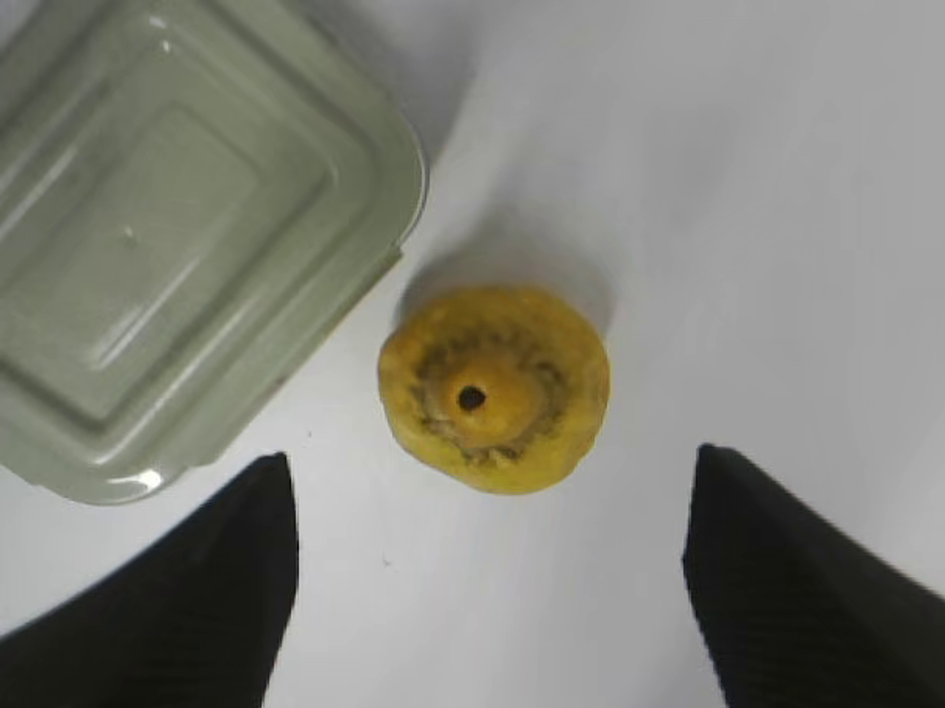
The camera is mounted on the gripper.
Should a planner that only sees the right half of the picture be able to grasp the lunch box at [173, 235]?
no

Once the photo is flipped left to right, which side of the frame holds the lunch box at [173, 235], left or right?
right

